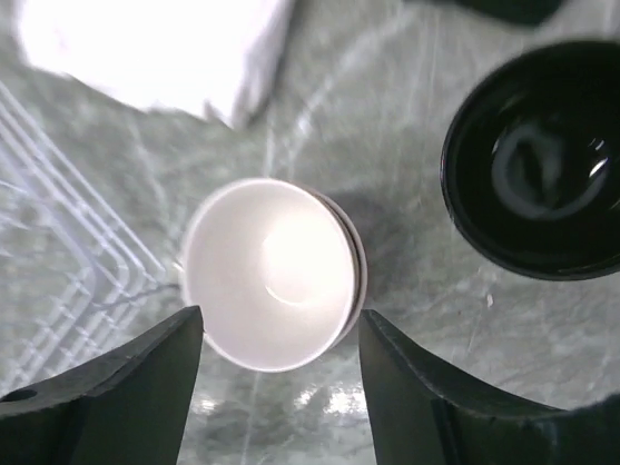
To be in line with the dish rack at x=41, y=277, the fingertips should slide 25.1 centimetres to the left.
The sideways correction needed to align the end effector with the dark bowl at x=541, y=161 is 14.4 centimetres to the right.
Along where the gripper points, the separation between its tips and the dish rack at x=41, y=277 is 18.9 centimetres.
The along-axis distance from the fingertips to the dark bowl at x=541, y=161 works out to 12.1 centimetres.
